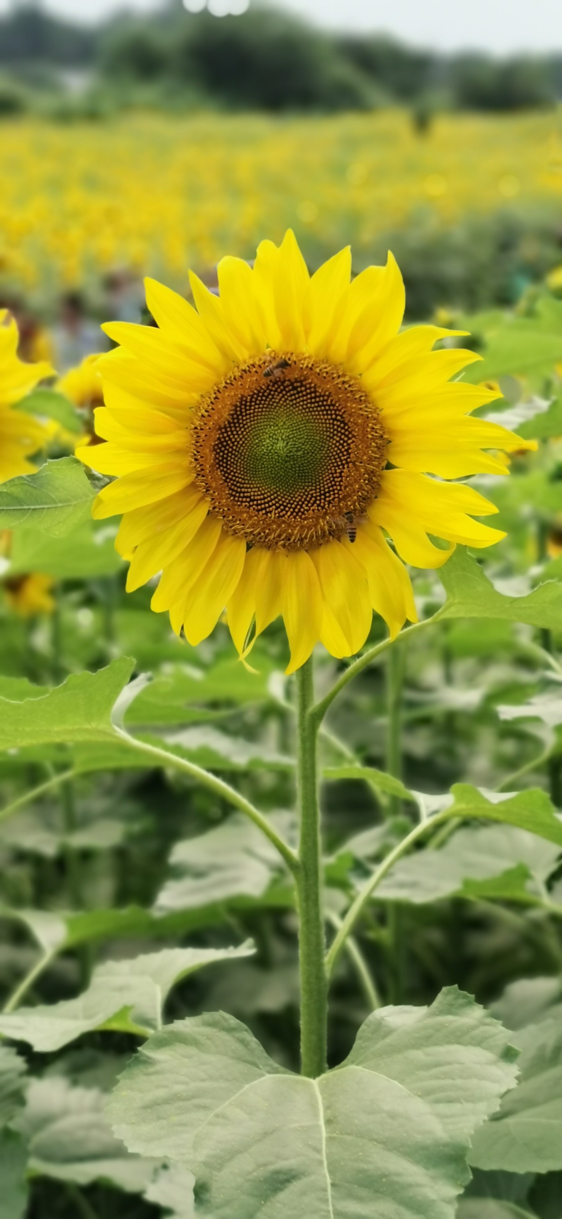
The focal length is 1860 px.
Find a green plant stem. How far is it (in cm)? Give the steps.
Position in the image: (311, 891)
Edge pixels: (307, 661), (315, 1078)
Size in the image = sqrt((315 - 307)^2 + (1078 - 661)^2) = 417 px
Physical size ≈ 19.4 cm
Depth = focal length * physical size / size in the image = 1860 * 19.4 / 417 = 86.5 cm
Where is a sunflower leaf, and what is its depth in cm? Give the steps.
Position in the image: (77, 1137)
Edge pixels: (27, 1097), (143, 1189)
Size in the image = sqrt((143 - 27)^2 + (1189 - 1097)^2) = 148 px
Physical size ≈ 8.2 cm
Depth = focal length * physical size / size in the image = 1860 * 8.2 / 148 = 103.1 cm
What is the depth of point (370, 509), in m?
0.85
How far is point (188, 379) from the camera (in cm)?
85.3
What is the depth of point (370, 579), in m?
0.85
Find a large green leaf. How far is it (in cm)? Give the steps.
Position in the image: (472, 864)
Edge pixels: (379, 886), (557, 850)
Size in the image = sqrt((557 - 379)^2 + (886 - 850)^2) = 182 px
Physical size ≈ 10.4 cm
Depth = focal length * physical size / size in the image = 1860 * 10.4 / 182 = 106.3 cm
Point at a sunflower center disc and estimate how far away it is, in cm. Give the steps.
Position in the image: (289, 450)
Edge pixels: (274, 353), (296, 547)
Size in the image = sqrt((296 - 274)^2 + (547 - 353)^2) = 195 px
Physical size ≈ 9.1 cm
Depth = focal length * physical size / size in the image = 1860 * 9.1 / 195 = 86.8 cm
